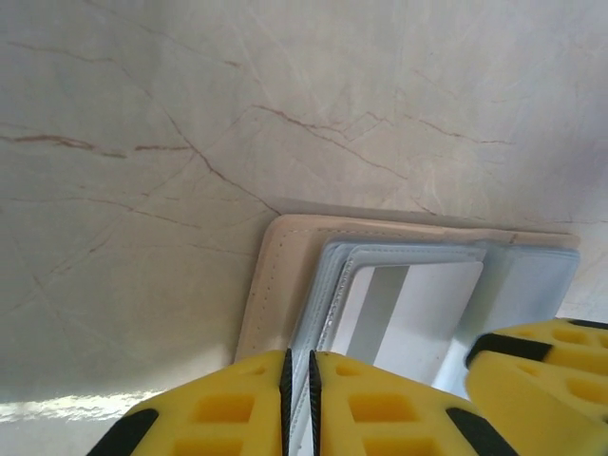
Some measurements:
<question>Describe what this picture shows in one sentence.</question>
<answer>Yellow and black gripper fingers are over a pale blue and tan stitched wallet or card holder with a white, grey-striped card in it, lying on a marble-look surface with brown veins.</answer>
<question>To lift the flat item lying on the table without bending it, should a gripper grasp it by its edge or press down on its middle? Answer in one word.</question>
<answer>Edge</answer>
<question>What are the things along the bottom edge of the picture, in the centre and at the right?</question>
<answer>Yellow and black gripper fingers</answer>
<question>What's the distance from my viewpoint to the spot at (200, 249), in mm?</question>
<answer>82</answer>
